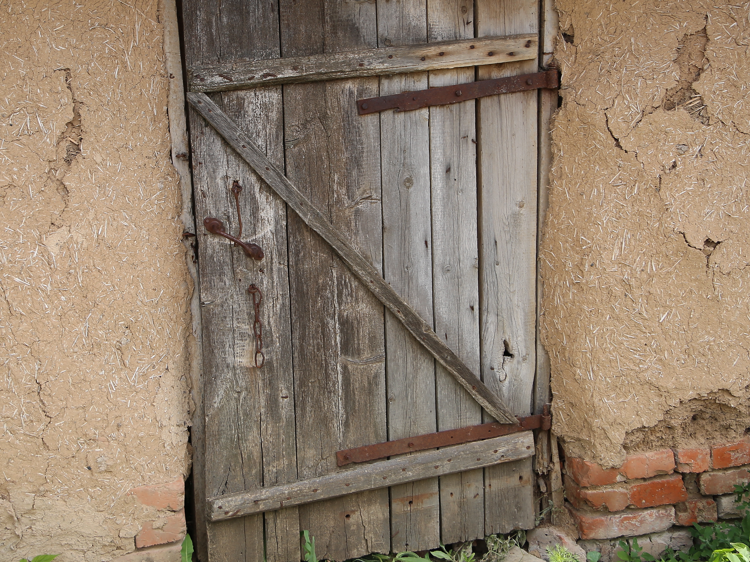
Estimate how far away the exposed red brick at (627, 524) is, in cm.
283.6
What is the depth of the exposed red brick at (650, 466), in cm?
280.9
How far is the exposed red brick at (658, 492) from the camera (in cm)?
282.6
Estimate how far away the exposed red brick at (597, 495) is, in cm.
280.9
